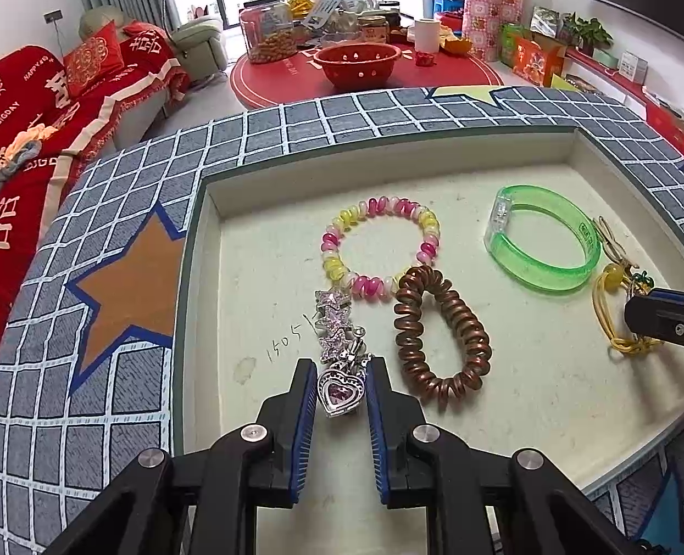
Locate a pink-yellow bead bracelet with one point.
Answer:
(380,250)

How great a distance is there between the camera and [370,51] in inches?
25.17

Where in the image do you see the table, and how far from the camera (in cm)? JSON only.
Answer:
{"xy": [119, 379], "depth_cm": 15.2}

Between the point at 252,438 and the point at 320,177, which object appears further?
the point at 320,177

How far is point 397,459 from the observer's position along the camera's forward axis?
7.0 centimetres

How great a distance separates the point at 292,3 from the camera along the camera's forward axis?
3.639ft

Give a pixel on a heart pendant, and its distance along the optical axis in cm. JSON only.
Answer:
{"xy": [337, 392], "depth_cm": 12.8}

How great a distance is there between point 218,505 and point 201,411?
81mm

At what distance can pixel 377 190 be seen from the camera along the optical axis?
215mm

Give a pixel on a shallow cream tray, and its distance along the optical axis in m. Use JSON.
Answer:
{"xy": [190, 291], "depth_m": 0.148}

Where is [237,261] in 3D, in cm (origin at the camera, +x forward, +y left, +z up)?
(19.2, 6.1, 1.0)

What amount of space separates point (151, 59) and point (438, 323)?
2.026m

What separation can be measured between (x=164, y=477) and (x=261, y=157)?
25.2cm

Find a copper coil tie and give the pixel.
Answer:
(440,335)

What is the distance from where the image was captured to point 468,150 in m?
0.210

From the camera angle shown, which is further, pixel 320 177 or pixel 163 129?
pixel 163 129

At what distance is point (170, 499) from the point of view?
0.184ft

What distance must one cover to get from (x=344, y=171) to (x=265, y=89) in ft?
2.058

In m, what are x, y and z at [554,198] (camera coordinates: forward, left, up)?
(0.182, -0.135, 0.051)

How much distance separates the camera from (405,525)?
0.101 m

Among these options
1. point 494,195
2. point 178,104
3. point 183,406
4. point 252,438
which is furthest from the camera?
point 178,104

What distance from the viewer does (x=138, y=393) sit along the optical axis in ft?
0.483
